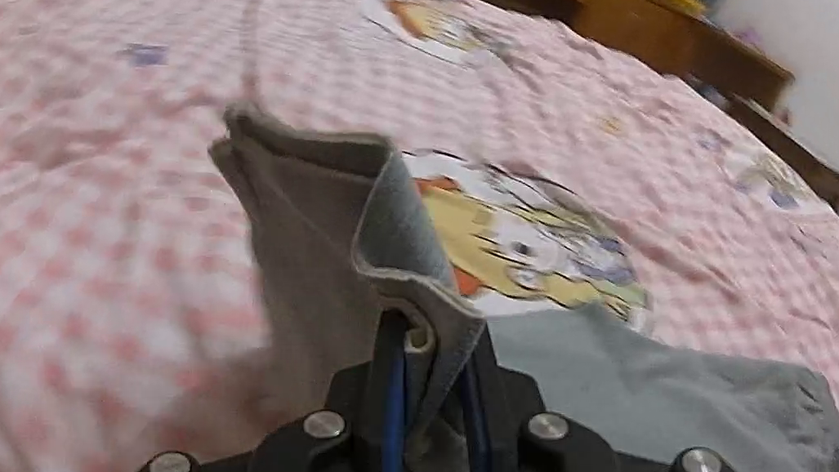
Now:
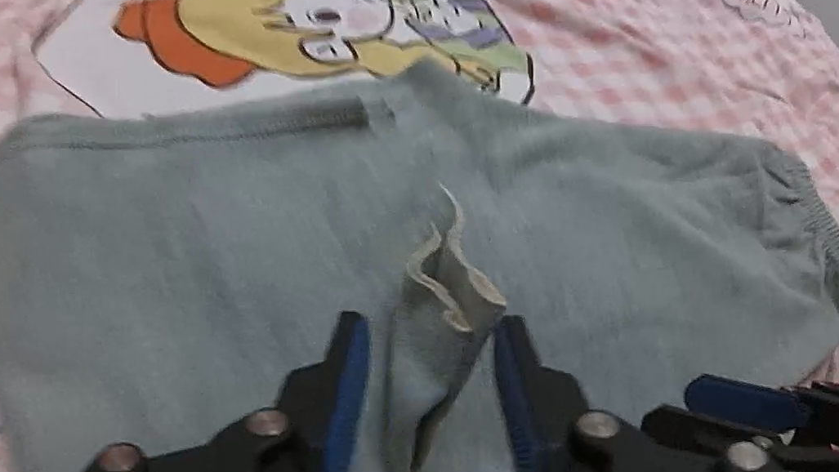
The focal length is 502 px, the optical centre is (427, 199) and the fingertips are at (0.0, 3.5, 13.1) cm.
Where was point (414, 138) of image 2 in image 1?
[588, 355]
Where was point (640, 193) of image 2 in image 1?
[711, 400]
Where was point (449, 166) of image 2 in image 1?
[605, 374]
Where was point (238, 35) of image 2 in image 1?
[462, 251]
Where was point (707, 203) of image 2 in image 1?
[753, 410]
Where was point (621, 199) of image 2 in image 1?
[700, 404]
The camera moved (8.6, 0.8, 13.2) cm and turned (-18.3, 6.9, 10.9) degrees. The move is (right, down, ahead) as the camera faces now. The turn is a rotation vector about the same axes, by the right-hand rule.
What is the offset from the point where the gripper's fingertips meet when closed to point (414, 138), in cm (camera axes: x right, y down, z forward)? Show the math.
Same point in image 1: (588, 355)
Lens distortion: too large to triangulate
Depth ≈ 22.1 cm
Right of the camera = (x - centre x) * depth / focal length = (414 - 427) * 22.1 / 502 = -0.6 cm
Down from the camera = (y - centre y) * depth / focal length = (138 - 199) * 22.1 / 502 = -2.7 cm
Offset = (right, down, depth) - fingertips = (-0.6, -2.7, 22.1) - (0.0, 3.5, 13.1) = (-0.6, -6.2, 9.0) cm
Would the fingertips close on that exact spot? no
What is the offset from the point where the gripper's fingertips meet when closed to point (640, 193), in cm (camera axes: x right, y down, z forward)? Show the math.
Same point in image 1: (711, 400)
Lens distortion: too large to triangulate
Depth ≈ 24.1 cm
Right of the camera ≈ 10.9 cm
Down from the camera ≈ -0.3 cm
Offset = (right, down, depth) - fingertips = (10.9, -0.3, 24.1) - (0.0, 3.5, 13.1) = (10.9, -3.8, 11.0) cm
Would the fingertips close on that exact spot? no
